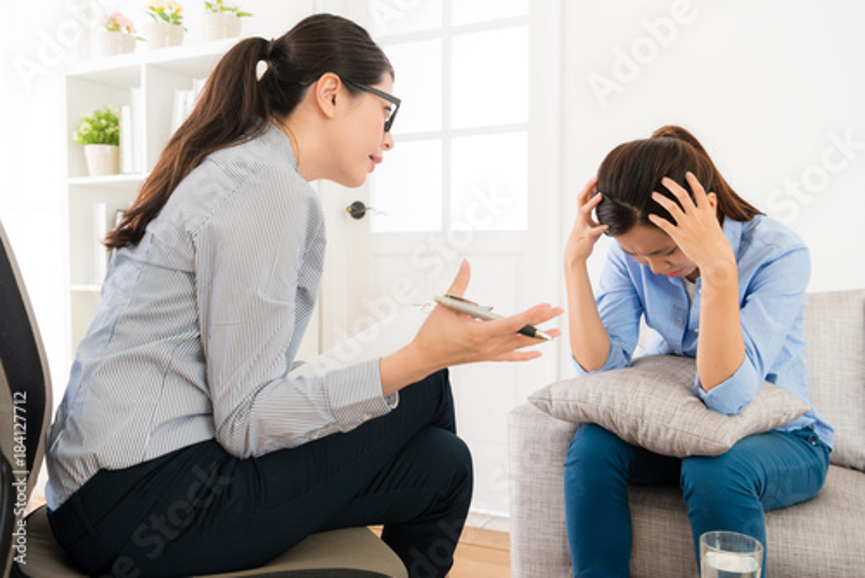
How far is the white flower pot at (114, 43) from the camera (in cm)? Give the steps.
Endpoints: (92, 42), (135, 45)
Actual size ~ 15.9 cm
Size in the image = sqrt((135 - 92)**2 + (45 - 42)**2) = 43 px
Focal length ~ 710 px
Distance = focal length * actual size / size in the image = 710 * 15.9 / 43 = 262.5 cm
